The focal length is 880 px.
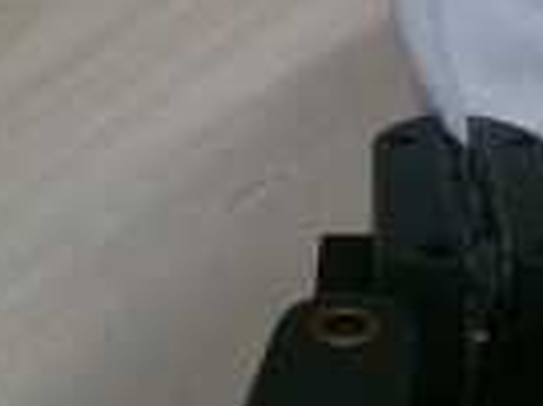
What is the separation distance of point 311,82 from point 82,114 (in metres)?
0.045

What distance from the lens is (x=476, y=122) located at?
0.359ft

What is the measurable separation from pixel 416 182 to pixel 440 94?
2.5cm

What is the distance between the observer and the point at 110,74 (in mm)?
176

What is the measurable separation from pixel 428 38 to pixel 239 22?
0.229ft

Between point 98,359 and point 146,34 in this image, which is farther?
point 146,34

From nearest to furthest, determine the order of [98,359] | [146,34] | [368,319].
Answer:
1. [368,319]
2. [98,359]
3. [146,34]

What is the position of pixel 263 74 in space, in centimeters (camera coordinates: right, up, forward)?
(-0.1, 2.6, 17.8)

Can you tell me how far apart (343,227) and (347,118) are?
0.024 m

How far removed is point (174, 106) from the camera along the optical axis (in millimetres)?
174

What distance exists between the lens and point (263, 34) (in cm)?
18.2

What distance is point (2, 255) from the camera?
0.160 metres

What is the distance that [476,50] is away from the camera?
0.130 metres

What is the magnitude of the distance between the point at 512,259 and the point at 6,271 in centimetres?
10.4

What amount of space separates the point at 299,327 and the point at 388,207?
0.020 meters

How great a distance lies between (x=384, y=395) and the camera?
0.065 meters

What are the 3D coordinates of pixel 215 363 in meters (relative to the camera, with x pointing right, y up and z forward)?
(-0.009, -0.027, 0.153)

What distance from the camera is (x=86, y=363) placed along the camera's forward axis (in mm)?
152

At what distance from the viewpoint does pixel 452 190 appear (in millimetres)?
92

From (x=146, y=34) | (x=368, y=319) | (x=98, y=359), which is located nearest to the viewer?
(x=368, y=319)

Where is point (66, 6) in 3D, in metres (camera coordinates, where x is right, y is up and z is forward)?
(-0.041, 0.041, 0.183)
